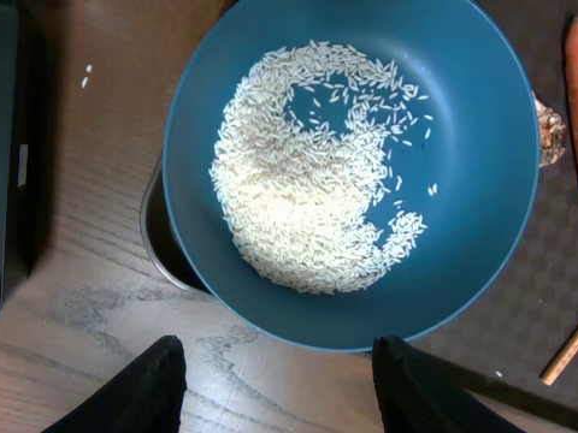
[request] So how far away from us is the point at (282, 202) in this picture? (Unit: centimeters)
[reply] Around 23.8 cm.
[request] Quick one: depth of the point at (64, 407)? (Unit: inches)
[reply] Its depth is about 10.0 in.
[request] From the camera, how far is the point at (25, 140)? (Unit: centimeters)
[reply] The depth is 20.3 cm.
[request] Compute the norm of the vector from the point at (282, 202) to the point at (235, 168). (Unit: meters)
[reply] roughly 0.035 m
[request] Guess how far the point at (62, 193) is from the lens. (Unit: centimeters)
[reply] It's about 23.1 cm away.
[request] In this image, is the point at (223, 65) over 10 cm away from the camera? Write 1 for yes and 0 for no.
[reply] 1
